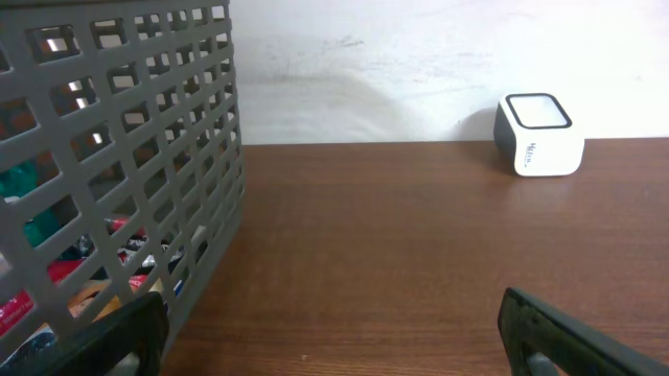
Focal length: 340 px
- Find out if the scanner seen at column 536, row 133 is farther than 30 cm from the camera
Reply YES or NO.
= YES
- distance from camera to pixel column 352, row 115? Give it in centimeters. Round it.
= 61
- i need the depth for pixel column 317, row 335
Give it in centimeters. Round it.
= 28
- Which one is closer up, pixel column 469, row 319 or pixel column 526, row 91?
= pixel column 469, row 319
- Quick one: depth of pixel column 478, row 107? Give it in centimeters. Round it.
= 58
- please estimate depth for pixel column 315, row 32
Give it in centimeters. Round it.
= 55
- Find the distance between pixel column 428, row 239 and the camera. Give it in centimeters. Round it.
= 38
